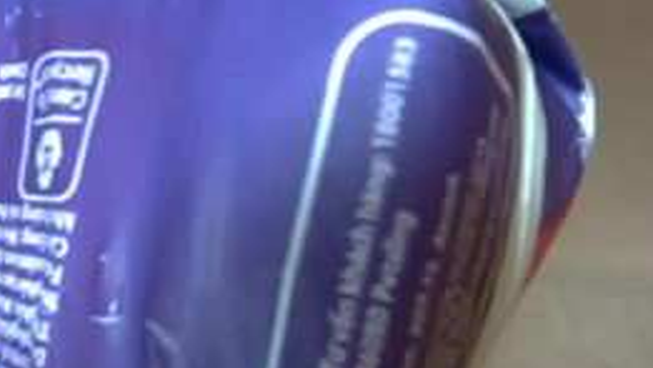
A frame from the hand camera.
How much distance separates the camera from the spot at (x=173, y=234)?
(1) 0.030 metres (2) 0.066 metres
(2)
camera to the spot at (x=313, y=354) distance pls
(1) 0.133 metres (2) 0.028 metres (3) 0.061 metres (4) 0.291 metres
(3)
Compare the spot at (x=228, y=291) with the spot at (x=611, y=209): which one is closer to the camera?
(1) the spot at (x=611, y=209) (2) the spot at (x=228, y=291)
(2)
Using depth, how far is the spot at (x=406, y=344) from the spot at (x=11, y=38)?
(1) 0.022 metres (2) 0.048 metres
(2)
